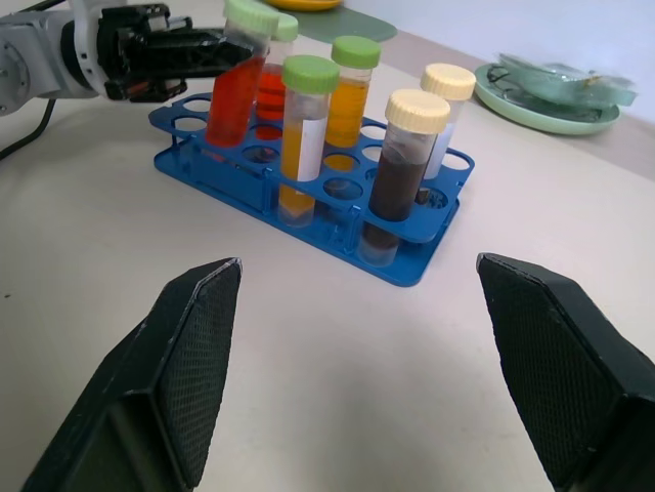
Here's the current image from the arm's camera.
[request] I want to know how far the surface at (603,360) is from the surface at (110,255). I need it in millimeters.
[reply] 277mm
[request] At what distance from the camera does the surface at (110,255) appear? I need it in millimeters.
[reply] 266mm
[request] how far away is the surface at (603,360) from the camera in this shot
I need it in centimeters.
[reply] 6cm
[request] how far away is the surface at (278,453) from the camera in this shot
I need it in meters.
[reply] 0.19m
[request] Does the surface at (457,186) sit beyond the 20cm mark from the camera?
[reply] yes
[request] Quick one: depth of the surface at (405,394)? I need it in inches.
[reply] 9in
